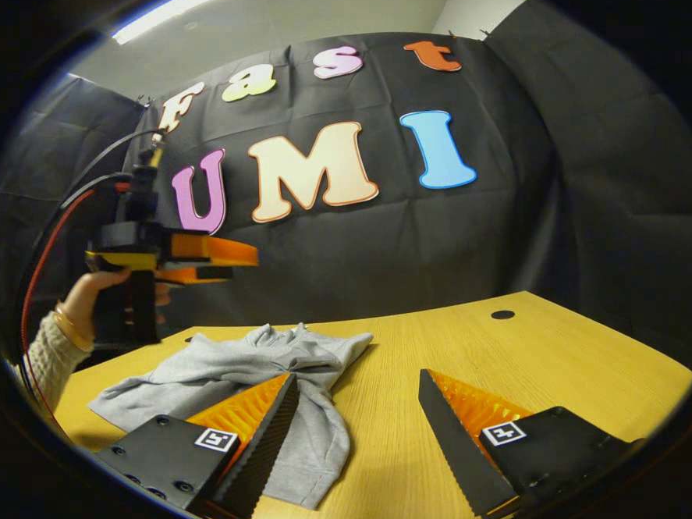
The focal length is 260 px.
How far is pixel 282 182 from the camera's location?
0.70m

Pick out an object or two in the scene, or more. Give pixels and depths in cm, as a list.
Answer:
- yellow wooden table [520,366]: 26.5 cm
- grey zip-collar garment [247,366]: 38.9 cm

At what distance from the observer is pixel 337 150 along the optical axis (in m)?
0.68

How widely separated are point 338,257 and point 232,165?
50.0 cm

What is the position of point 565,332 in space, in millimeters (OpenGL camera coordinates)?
(389, -146, -296)

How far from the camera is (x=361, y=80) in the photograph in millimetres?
660

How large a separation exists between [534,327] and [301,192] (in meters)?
0.70

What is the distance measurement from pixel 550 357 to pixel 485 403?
0.987 feet

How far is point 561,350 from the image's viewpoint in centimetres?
25.1

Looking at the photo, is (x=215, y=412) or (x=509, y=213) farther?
(x=509, y=213)

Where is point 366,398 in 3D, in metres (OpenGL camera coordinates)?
(0.026, -0.215, -0.293)

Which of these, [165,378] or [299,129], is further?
[299,129]

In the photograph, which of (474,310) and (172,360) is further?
(474,310)

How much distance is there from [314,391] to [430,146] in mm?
724

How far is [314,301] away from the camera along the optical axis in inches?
27.83

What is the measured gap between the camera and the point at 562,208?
572mm

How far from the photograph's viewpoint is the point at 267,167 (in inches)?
27.63

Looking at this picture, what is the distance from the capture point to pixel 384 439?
199 mm
